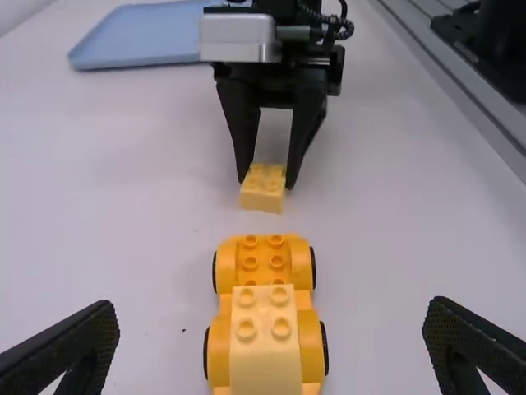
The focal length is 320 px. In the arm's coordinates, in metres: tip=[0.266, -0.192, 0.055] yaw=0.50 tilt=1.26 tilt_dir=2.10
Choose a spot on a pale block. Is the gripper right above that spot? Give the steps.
Pale block: at (265, 341)
Where the gripper would land: (285, 384)
Error right in the image: about -0.008 m
Error up in the image: about 0.016 m
Image right, in the arm's axes = (cos(yaw), sin(yaw)) = (cos(0.50), sin(0.50)) = (0.878, 0.479)
Image up, in the arm's axes = (-sin(yaw), cos(yaw)) = (-0.479, 0.878)
Move = error right * image right + error up * image up = -0.008 * (0.878, 0.479) + 0.016 * (-0.479, 0.878) = (-0.015, 0.010) m
Target = tip + move = (0.266, -0.192) + (-0.015, 0.010) = (0.251, -0.182) m
Length of the move = sqrt((-0.015)^2 + 0.010^2) = 0.018 m
Lined up (within 0.02 m)? 0.018 < 0.02, so yes
